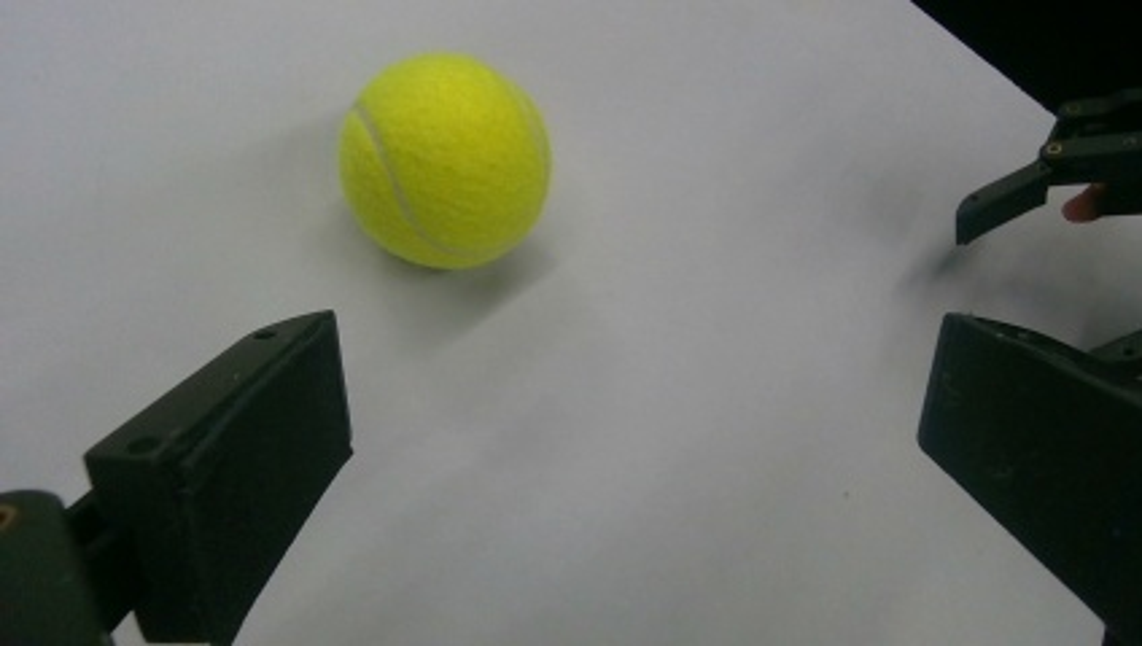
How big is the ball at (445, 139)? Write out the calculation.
Real span ≈ 6.2 cm
Edge pixels: (445, 55), (445, 267)
Span in pixels = 267 - 55 = 212 px
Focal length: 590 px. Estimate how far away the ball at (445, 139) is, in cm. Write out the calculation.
Depth = focal length * real span / span in pixels = 590 * 6.2 / 212 = 17.3 cm
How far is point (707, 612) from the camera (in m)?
0.186
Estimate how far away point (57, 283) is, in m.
0.173
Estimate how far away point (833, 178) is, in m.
0.300
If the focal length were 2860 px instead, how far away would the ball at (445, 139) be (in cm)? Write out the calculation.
Depth = focal length * real span / span in pixels = 2860 * 6.2 / 212 = 83.6 cm
